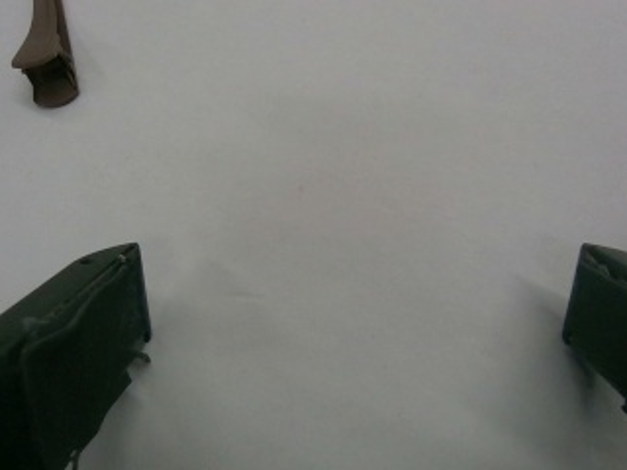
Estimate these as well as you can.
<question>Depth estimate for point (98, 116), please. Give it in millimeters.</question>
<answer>It's 130 millimeters away.</answer>
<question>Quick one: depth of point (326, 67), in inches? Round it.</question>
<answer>Depth: 5 inches.</answer>
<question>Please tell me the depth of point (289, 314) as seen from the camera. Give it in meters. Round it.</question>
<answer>Its depth is about 0.10 meters.</answer>
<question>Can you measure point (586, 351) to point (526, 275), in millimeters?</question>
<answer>Estimated: 29 millimeters.</answer>
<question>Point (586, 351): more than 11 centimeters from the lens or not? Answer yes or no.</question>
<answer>No.</answer>
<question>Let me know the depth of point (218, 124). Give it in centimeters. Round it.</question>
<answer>That's 13 centimeters.</answer>
